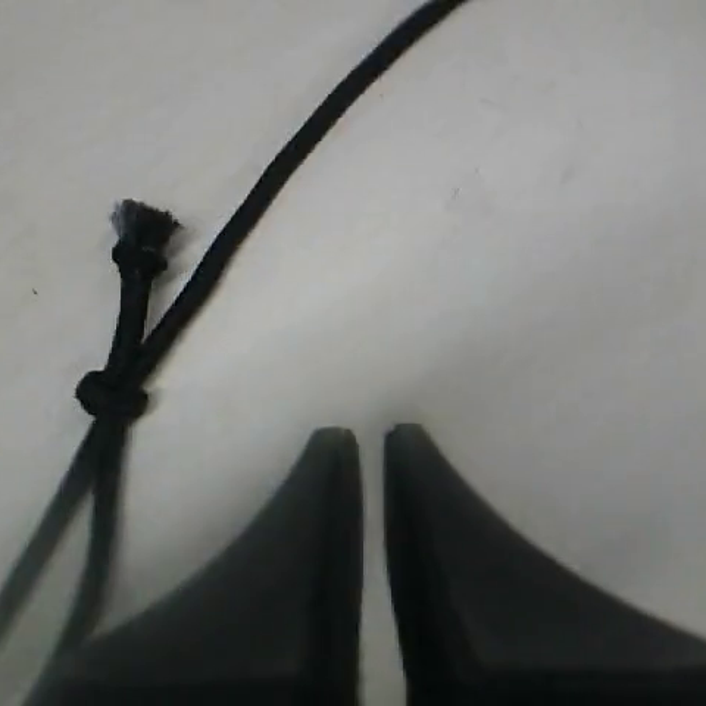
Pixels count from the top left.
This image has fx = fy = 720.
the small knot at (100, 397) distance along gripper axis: 9.9 cm.
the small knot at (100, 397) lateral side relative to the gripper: Left.
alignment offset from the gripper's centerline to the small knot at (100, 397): 8.2 cm left / 2.8 cm down.
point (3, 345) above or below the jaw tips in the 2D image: Above.
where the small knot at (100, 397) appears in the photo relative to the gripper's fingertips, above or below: Above.
